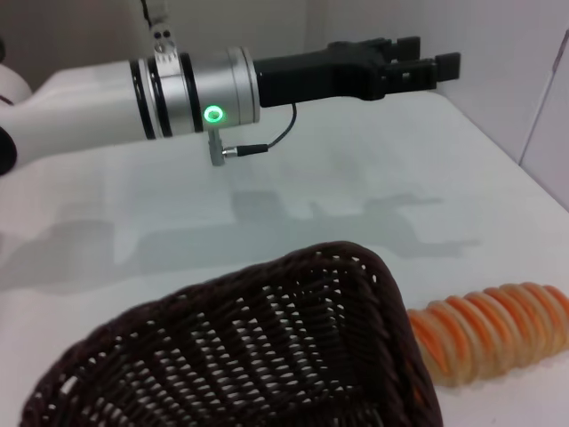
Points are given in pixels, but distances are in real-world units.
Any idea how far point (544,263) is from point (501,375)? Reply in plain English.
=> Taking depth into account, point (544,263) and point (501,375) are 151mm apart.
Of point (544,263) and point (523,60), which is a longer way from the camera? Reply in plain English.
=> Of point (544,263) and point (523,60), the camera is farther from point (523,60).
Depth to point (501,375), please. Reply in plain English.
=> Along the camera's viewing axis, point (501,375) is 408mm out.
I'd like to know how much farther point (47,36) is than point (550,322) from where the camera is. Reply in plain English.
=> Point (47,36) is farther from the camera than point (550,322) by 705mm.
